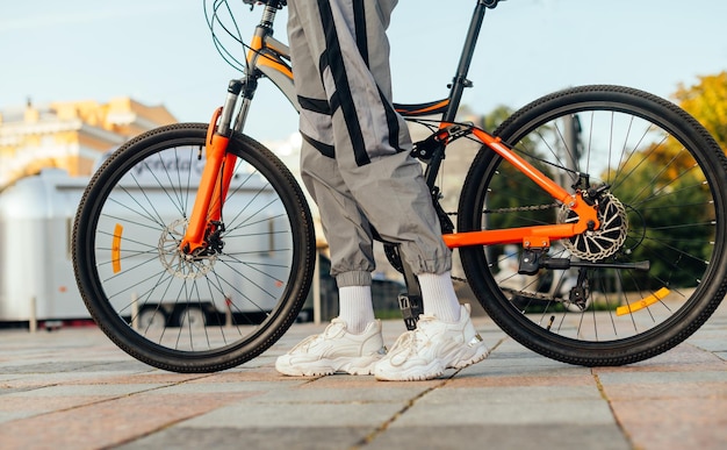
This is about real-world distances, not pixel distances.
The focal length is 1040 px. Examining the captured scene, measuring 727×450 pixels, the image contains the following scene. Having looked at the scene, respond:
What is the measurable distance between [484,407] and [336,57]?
1.30 metres

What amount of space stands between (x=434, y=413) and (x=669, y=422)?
51 centimetres

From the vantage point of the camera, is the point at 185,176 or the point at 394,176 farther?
the point at 185,176

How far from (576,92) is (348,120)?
81 cm

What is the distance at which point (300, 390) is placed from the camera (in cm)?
293

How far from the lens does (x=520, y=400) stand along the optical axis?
2492 mm

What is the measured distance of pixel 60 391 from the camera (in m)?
3.30

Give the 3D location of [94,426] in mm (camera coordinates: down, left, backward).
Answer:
(457, 612, -2357)

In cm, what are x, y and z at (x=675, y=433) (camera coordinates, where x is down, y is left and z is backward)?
(39, -59, -194)

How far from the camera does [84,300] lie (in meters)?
3.76

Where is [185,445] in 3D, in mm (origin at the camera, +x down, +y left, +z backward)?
(422, 341, -1982)

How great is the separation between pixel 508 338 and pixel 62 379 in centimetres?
246

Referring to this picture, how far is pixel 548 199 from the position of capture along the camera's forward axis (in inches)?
140

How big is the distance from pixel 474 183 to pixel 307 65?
68cm

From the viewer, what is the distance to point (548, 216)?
3.64 metres

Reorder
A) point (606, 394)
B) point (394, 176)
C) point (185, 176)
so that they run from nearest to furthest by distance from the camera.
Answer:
1. point (606, 394)
2. point (394, 176)
3. point (185, 176)

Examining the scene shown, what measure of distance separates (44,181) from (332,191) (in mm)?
14368

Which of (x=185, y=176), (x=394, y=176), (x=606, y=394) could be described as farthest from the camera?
(x=185, y=176)

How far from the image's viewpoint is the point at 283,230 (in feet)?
12.4

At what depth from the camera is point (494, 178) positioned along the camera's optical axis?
11.6 ft

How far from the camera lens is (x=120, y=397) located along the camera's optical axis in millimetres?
2986

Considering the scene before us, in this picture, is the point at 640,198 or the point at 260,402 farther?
the point at 640,198

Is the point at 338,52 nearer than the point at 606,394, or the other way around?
the point at 606,394
